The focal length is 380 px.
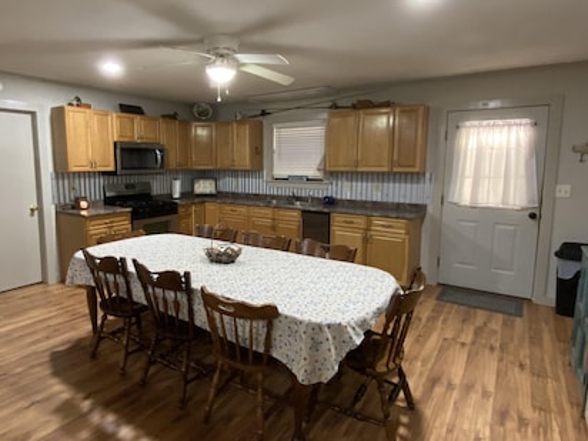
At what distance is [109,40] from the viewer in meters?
2.64

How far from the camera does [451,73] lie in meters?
4.13

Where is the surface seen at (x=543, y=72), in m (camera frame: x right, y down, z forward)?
(2.39, -1.46, 3.96)

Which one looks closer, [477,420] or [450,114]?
[477,420]

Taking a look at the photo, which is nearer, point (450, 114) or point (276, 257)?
point (276, 257)

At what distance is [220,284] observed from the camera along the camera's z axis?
2.30m

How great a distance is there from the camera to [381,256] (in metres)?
4.53

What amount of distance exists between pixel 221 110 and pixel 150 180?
5.39 feet

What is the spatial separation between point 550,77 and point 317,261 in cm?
305

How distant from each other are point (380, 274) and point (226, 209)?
3425 millimetres

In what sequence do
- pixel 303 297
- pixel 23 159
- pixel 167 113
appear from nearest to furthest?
pixel 303 297 → pixel 23 159 → pixel 167 113

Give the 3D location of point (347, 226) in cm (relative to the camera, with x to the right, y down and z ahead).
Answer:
(60, 5, 466)

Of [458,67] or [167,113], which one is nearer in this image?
[458,67]

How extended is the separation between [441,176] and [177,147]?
141 inches

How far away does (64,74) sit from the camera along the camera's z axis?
372cm

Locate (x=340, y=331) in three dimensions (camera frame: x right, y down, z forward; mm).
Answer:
(203, 515, 1860)

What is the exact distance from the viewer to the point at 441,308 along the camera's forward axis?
4063mm

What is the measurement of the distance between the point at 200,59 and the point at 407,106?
252 cm

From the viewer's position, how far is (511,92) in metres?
4.12

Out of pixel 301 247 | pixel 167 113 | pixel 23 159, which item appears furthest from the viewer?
pixel 167 113

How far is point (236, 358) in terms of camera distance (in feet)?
6.85

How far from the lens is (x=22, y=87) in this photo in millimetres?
3784

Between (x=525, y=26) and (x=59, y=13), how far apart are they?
118 inches
